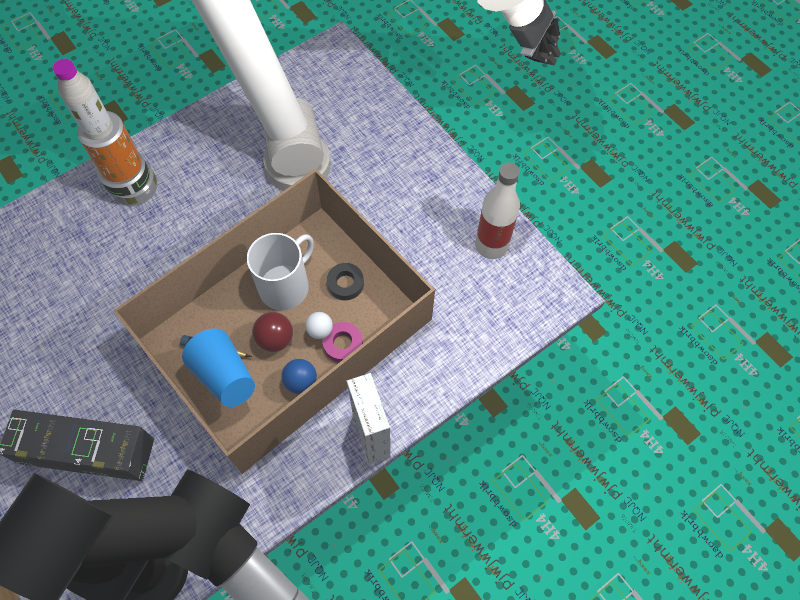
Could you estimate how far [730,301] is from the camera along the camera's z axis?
210.9 cm

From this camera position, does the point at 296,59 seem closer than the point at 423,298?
No

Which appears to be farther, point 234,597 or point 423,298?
point 423,298

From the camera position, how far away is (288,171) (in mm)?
1351

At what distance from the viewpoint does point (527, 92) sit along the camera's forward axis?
7.898ft

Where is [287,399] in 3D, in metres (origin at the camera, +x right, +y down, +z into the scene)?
(-0.183, 0.162, 1.239)

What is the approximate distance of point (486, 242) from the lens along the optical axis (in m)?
1.306

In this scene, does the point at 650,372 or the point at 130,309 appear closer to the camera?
the point at 130,309

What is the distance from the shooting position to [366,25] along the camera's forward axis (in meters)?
2.519

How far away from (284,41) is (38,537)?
2.053 metres

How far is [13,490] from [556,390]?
130.2 centimetres

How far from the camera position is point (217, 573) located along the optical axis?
908 millimetres

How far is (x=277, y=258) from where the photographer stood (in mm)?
1309

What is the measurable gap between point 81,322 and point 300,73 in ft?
2.101

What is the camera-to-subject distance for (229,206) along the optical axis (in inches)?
54.85

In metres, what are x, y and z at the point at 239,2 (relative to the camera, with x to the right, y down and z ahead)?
(-0.216, -0.401, 1.025)

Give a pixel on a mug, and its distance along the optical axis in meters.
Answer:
(277, 264), 1.328 meters

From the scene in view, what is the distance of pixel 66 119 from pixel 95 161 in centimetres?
123.9
